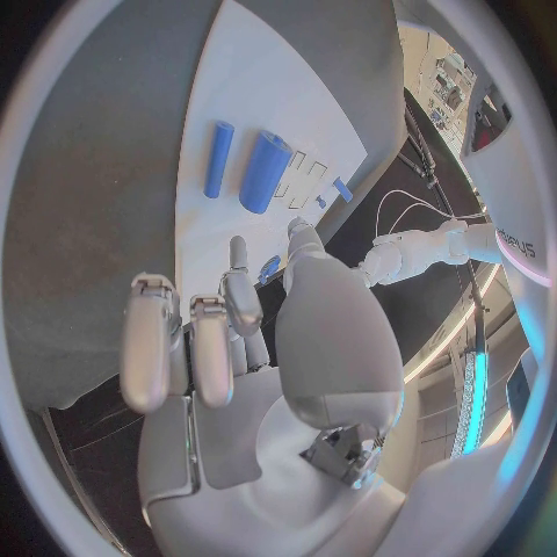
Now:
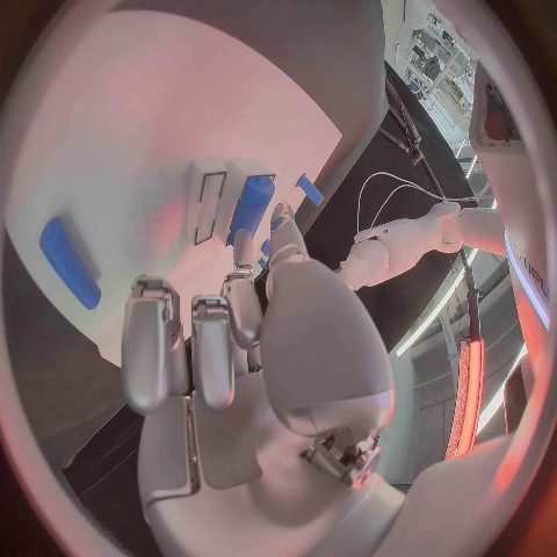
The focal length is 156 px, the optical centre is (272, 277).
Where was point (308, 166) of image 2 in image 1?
[341, 171]
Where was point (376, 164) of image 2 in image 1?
[394, 184]
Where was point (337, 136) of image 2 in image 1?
[363, 153]
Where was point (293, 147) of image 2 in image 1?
[335, 154]
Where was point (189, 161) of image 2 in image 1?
[288, 141]
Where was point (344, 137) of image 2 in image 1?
[368, 156]
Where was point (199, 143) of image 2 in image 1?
[295, 132]
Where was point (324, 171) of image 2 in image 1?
[351, 181]
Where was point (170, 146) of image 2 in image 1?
[284, 127]
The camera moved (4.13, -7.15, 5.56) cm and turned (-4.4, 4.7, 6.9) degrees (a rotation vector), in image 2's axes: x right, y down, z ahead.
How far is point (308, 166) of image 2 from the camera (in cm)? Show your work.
Same point in image 1: (341, 171)
Lens distortion: too large to triangulate
Depth ≈ 21.4 cm
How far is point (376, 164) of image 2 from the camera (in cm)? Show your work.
Same point in image 1: (394, 184)
Lens distortion: too large to triangulate
Depth ≈ 49.4 cm
